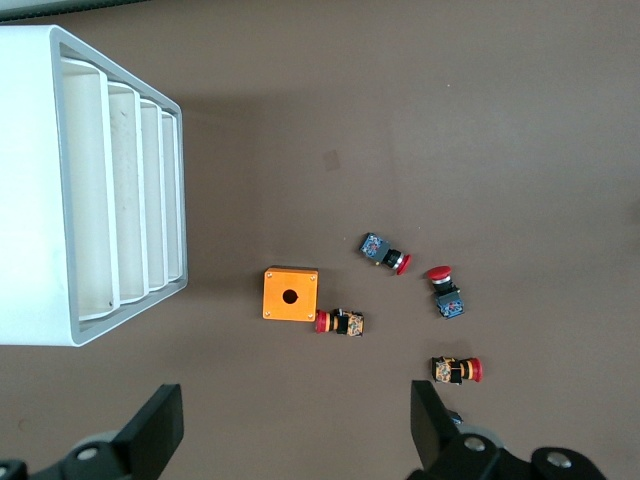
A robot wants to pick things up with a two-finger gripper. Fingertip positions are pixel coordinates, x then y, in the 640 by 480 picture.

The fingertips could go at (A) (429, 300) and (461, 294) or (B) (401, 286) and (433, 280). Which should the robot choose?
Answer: A

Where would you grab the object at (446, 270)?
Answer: [[426, 296], [461, 285]]

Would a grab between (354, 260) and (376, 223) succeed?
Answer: Yes

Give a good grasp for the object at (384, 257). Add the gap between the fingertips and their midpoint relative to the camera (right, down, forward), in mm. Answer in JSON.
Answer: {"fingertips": [[375, 267], [392, 239]], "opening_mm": 53, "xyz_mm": [96, 14, 614]}

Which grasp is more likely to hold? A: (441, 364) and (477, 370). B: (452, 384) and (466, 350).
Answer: B

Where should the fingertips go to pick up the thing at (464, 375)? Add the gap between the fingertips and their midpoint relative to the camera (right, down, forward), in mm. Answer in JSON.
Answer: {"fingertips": [[456, 350], [456, 386]], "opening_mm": 62, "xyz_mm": [219, 203, 632]}

